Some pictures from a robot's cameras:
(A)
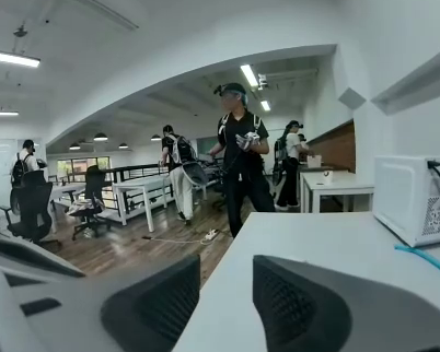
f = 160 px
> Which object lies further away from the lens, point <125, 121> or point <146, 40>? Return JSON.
{"answer": "point <125, 121>"}
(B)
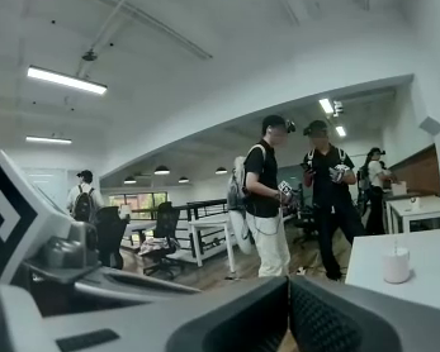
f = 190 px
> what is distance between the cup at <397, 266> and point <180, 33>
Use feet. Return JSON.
{"answer_ft": 11.4}
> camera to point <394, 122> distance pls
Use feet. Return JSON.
{"answer_ft": 9.6}
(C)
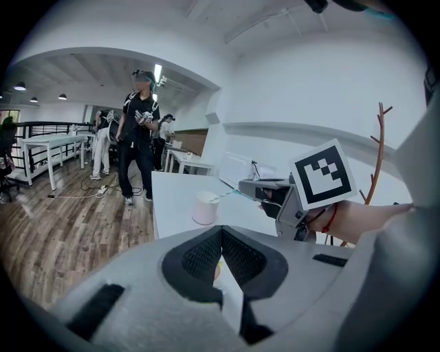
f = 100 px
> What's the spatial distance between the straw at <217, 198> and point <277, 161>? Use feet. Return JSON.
{"answer_ft": 3.3}
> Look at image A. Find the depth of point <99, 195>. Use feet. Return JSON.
{"answer_ft": 7.7}
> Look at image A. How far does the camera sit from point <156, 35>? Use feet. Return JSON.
{"answer_ft": 6.3}
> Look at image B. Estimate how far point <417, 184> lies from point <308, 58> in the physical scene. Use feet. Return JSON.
{"answer_ft": 9.7}
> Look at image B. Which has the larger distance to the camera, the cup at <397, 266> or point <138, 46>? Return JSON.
{"answer": "point <138, 46>"}
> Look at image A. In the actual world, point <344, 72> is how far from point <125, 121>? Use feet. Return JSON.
{"answer_ft": 18.7}
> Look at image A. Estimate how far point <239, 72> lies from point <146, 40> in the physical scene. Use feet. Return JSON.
{"answer_ft": 7.3}
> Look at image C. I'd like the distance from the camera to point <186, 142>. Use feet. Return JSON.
{"answer_ft": 11.3}
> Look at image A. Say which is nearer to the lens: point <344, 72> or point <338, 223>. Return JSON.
{"answer": "point <338, 223>"}
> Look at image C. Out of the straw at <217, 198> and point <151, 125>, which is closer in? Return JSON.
{"answer": "straw at <217, 198>"}
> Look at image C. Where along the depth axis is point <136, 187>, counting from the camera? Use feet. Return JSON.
{"answer_ft": 5.3}
